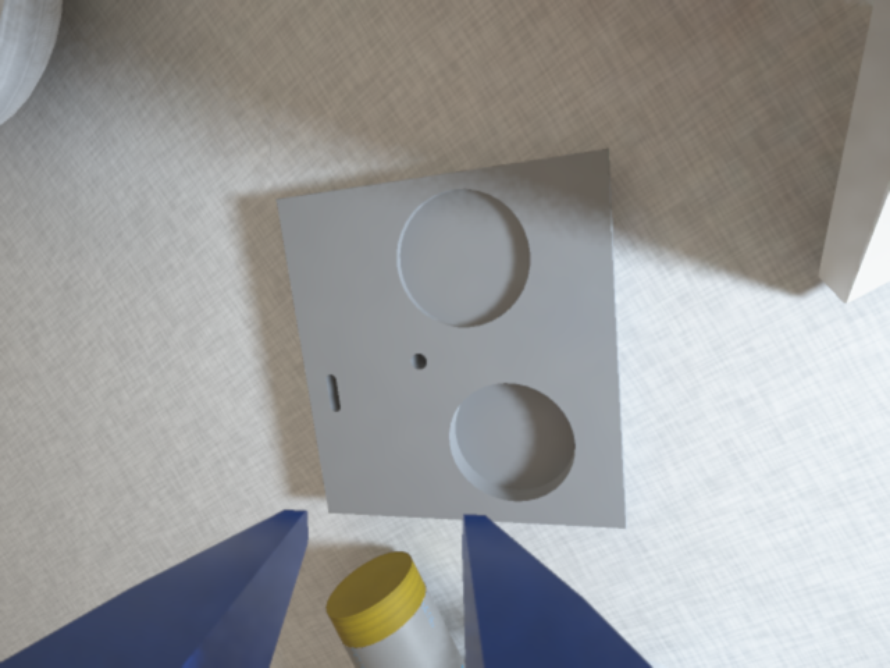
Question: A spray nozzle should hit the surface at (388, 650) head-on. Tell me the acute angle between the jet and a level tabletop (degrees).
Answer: 66 degrees.

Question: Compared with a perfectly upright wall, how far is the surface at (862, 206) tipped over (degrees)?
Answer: 0 degrees.

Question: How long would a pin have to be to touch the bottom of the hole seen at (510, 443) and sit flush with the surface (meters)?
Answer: 0.010 m.

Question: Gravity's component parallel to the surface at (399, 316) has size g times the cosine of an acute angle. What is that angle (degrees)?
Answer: 90 degrees.

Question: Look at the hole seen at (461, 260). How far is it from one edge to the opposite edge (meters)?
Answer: 0.054 m.

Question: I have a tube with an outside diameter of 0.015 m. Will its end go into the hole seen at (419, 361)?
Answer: No.

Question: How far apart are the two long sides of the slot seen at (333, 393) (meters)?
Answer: 0.005 m.

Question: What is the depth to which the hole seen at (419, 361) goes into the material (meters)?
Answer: 0.010 m.

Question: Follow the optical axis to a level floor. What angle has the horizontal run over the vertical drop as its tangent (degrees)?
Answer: 20 degrees.

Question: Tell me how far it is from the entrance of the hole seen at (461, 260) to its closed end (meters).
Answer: 0.004 m.

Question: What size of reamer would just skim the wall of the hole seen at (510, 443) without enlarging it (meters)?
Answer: 0.053 m.

